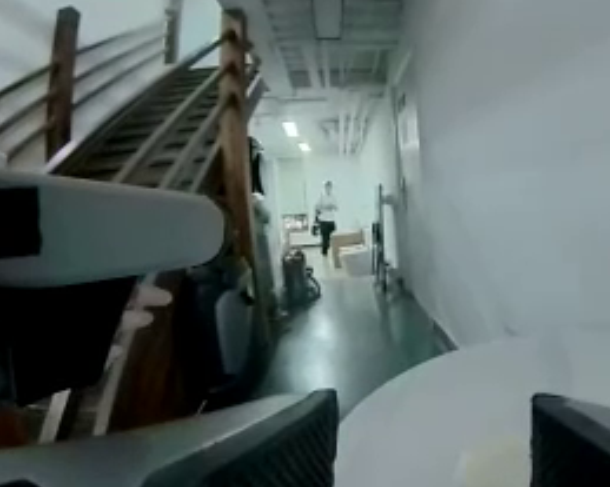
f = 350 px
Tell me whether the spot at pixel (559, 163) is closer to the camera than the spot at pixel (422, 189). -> yes
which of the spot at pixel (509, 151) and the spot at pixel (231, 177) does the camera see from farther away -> the spot at pixel (231, 177)
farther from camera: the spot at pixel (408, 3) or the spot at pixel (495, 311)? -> the spot at pixel (408, 3)
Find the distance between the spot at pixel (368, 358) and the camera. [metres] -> about 2.39 m
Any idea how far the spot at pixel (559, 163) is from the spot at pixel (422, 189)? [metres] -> about 1.84 m
